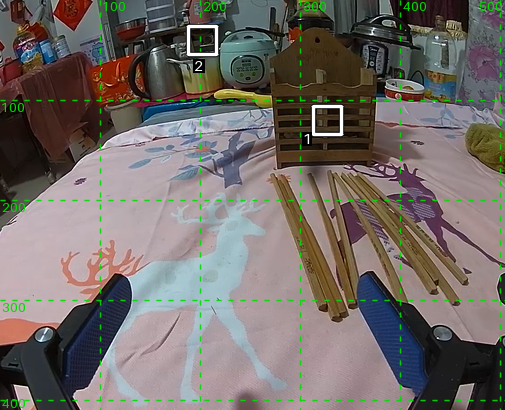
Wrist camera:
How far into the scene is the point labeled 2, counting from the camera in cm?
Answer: 189.2 cm
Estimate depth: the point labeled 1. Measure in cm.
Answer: 35.3 cm
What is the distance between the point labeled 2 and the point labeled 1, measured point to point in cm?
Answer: 199.9 cm
